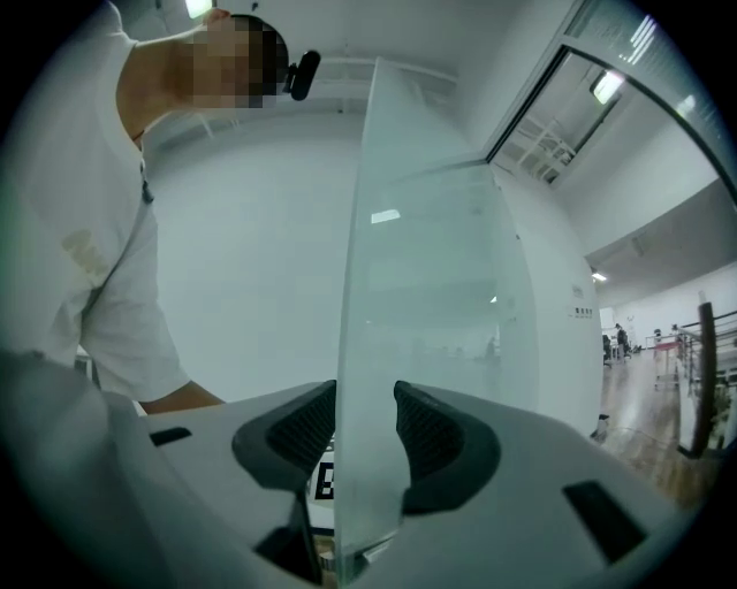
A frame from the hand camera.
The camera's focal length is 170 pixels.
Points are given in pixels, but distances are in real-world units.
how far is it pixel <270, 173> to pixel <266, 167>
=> Approximately 10cm.
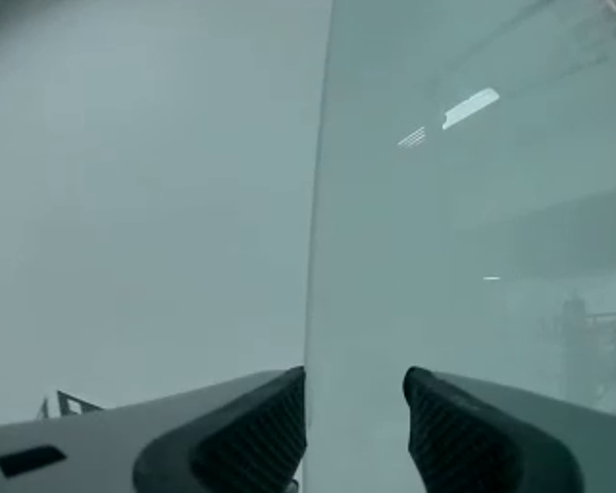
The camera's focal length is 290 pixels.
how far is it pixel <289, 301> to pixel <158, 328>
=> Approximately 34cm.
